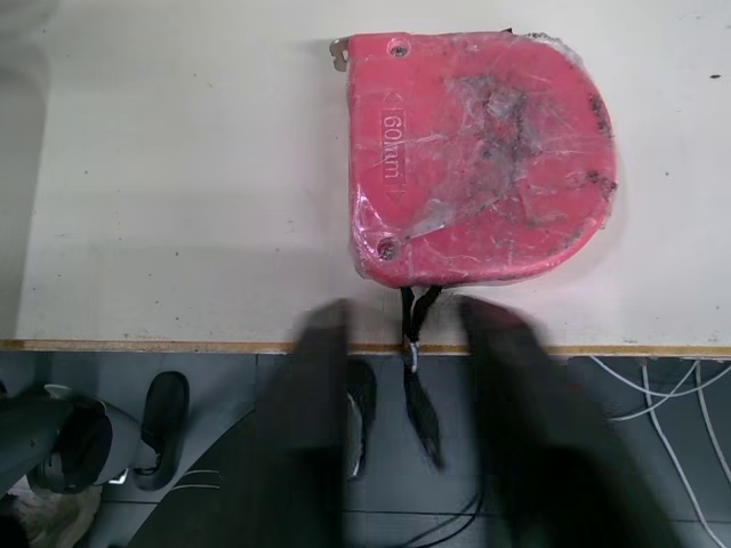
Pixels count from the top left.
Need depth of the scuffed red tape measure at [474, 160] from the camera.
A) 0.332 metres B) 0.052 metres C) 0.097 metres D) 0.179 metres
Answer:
C) 0.097 metres
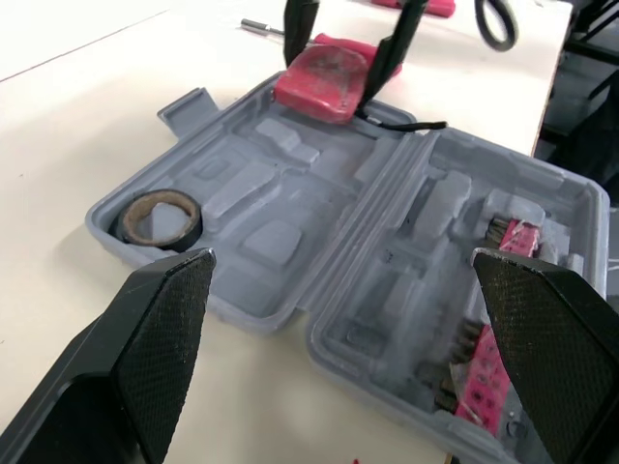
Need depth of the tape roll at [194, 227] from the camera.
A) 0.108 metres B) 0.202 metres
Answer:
B) 0.202 metres
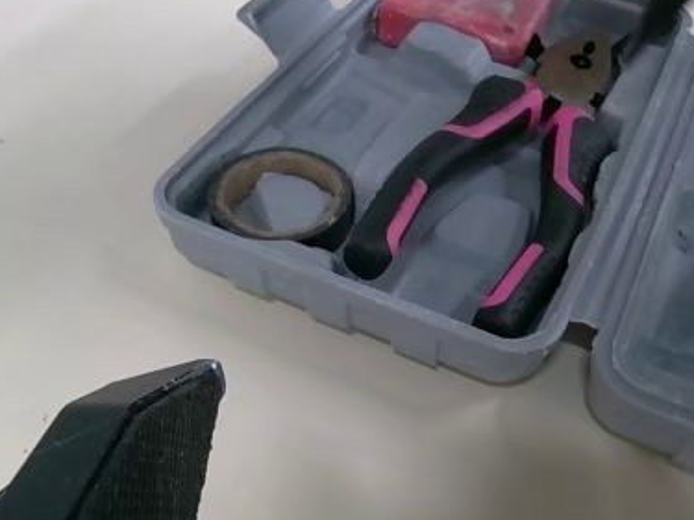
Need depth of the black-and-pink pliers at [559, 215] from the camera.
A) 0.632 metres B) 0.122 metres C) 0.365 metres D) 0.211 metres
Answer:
D) 0.211 metres
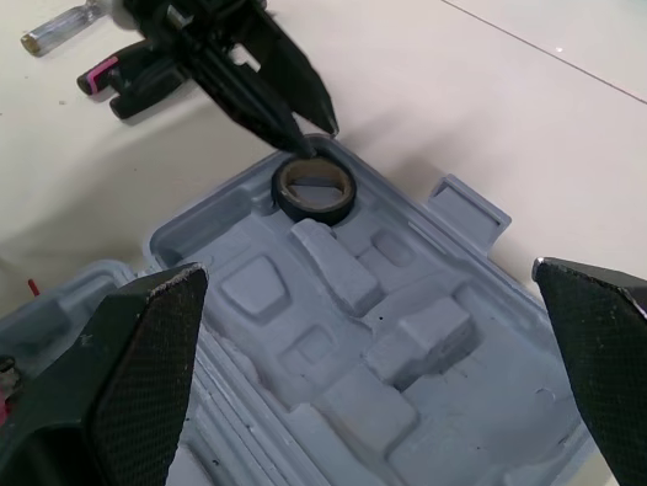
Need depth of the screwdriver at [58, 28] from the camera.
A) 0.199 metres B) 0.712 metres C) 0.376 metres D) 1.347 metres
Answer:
C) 0.376 metres
